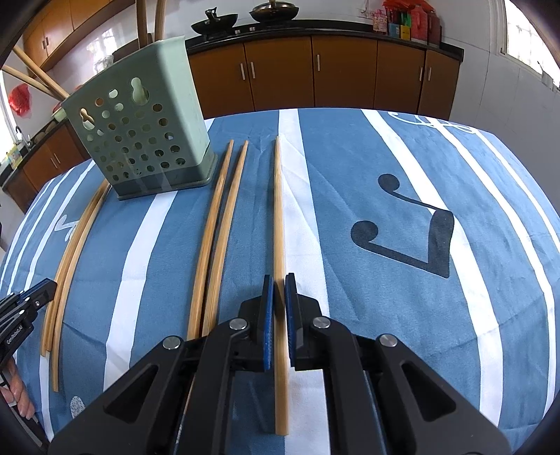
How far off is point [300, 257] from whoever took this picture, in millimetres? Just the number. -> 141
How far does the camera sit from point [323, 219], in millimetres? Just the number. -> 159
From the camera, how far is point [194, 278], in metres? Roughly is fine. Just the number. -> 0.14
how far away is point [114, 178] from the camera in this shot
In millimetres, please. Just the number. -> 182
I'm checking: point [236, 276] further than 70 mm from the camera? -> yes
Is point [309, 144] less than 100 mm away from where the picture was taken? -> no
